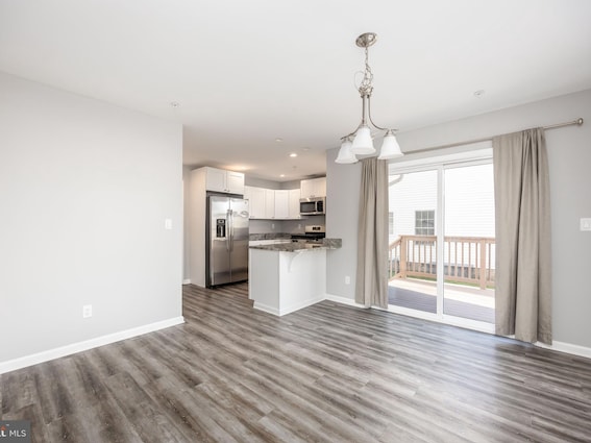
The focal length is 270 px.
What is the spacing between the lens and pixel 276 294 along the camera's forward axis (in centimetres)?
389

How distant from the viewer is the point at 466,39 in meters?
1.94

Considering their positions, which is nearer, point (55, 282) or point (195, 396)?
point (195, 396)

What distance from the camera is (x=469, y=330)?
330 centimetres

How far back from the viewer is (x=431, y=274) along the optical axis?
3.75 m

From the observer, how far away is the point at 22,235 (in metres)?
2.40

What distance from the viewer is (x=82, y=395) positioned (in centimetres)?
200

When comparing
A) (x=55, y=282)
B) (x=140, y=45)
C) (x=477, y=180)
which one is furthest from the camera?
(x=477, y=180)

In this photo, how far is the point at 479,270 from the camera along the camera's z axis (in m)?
3.47

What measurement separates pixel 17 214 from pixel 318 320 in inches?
132

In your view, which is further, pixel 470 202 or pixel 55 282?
pixel 470 202

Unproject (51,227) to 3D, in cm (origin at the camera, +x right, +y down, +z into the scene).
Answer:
(-232, 6, 256)

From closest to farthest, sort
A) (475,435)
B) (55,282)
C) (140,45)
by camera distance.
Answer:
(475,435)
(140,45)
(55,282)

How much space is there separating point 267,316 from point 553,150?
378 centimetres

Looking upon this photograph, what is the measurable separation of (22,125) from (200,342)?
2.65 m

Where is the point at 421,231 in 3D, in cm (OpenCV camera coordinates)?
(175, 15, 381)

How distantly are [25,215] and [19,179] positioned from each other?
1.04 feet

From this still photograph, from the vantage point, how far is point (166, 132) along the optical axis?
339 cm

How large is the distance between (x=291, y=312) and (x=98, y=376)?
234cm

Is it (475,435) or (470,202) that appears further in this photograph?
(470,202)

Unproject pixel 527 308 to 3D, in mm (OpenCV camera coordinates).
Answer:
(2419, 902, 2867)

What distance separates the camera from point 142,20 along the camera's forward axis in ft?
5.76

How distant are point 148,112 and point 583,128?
4.54m
